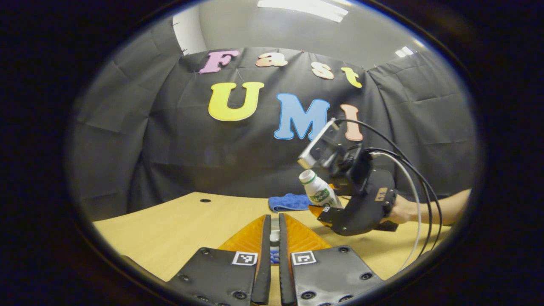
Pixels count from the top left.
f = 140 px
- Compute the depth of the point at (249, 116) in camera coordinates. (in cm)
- Depth: 76 centimeters.
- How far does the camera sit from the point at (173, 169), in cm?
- Looks like 69 centimeters.
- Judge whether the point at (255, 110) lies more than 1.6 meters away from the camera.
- No
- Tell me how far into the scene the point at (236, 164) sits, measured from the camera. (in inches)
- Somewhere near 30 inches.
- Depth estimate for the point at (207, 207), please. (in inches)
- Close to 21 inches.
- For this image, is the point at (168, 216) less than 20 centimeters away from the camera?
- No
